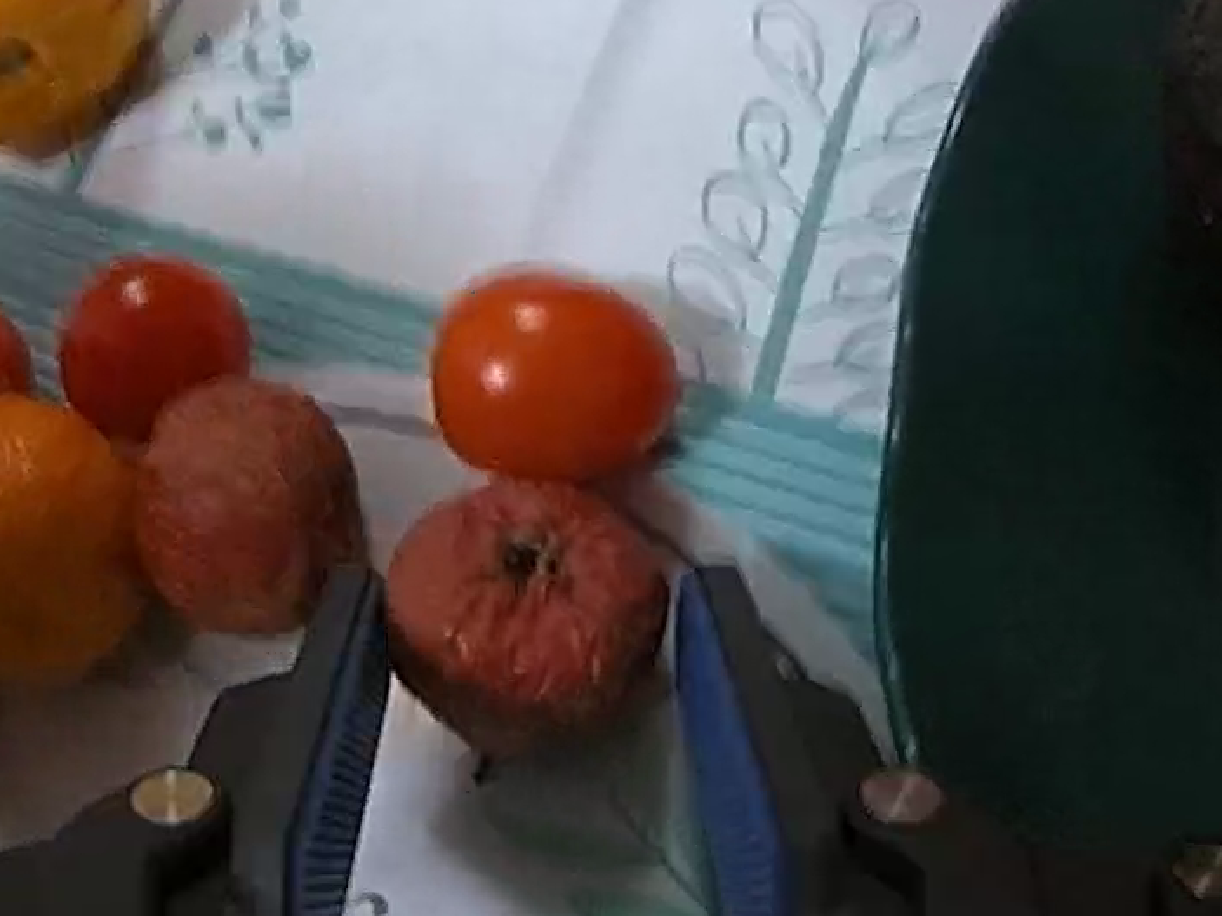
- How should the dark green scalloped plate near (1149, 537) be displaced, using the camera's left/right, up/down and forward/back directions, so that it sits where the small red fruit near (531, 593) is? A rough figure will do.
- 0.07 meters to the left; 0.00 meters down; 0.00 meters forward
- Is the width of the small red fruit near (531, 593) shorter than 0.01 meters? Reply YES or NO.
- NO
